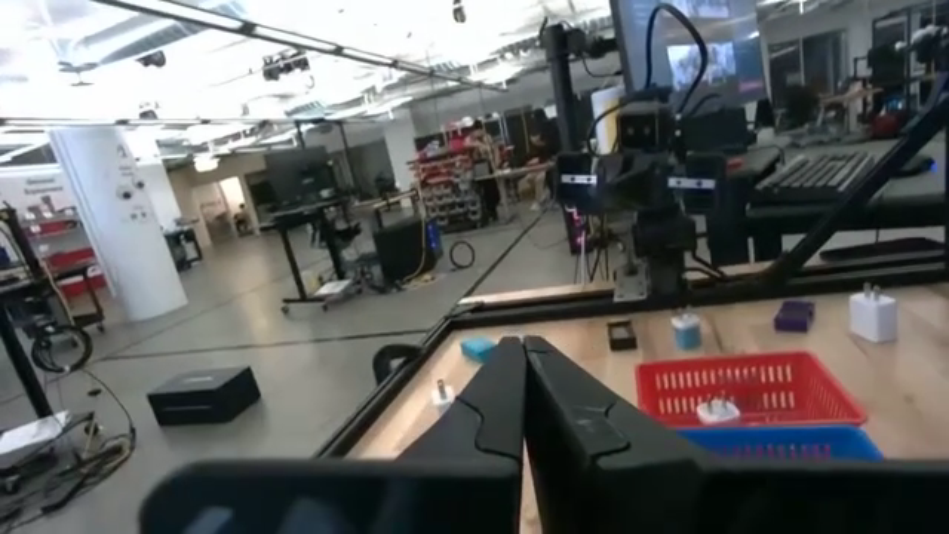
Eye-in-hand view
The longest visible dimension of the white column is 190 cm.
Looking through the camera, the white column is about 463 cm away.
